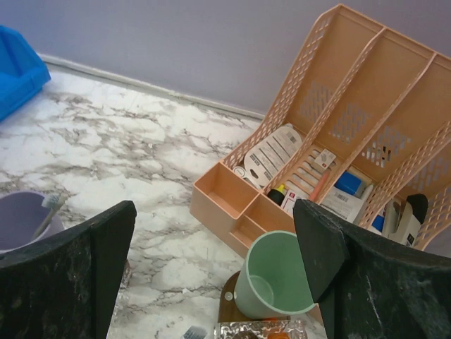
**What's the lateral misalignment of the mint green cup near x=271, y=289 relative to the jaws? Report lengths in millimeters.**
Around 72 millimeters to the right.

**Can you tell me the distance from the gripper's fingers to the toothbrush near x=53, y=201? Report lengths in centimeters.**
Something like 27.9 centimeters.

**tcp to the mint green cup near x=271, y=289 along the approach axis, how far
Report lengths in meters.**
0.040 meters more.

